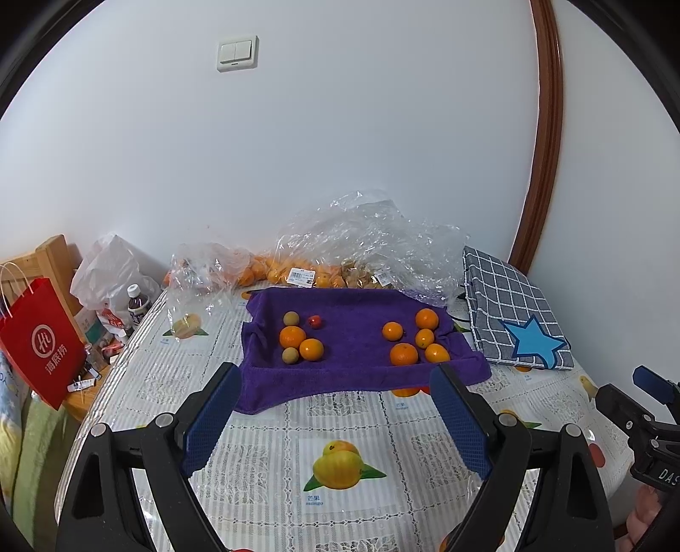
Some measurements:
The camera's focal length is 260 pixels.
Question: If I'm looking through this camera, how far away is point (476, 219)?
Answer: 62.4 cm.

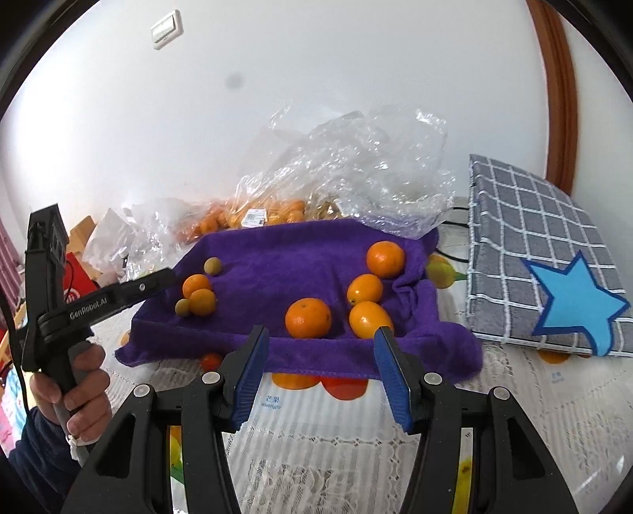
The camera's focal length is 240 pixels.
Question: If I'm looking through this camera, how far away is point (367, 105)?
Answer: 36.9 cm.

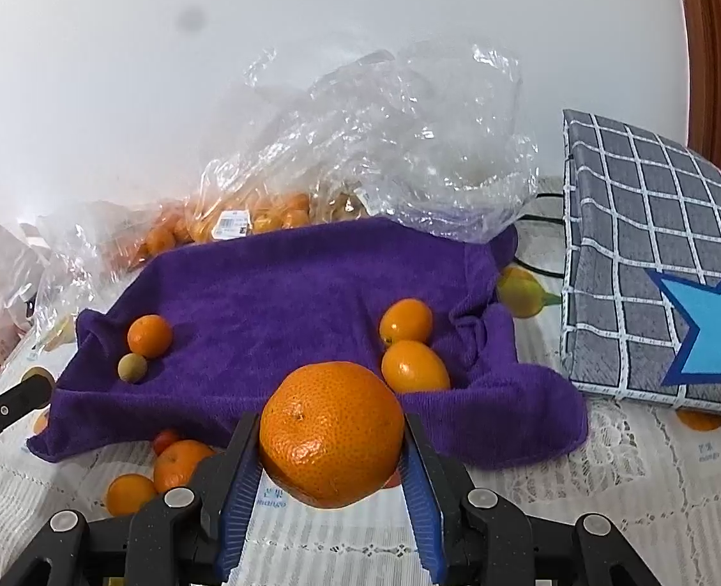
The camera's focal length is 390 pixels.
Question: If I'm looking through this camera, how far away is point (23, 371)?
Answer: 33.0 cm.

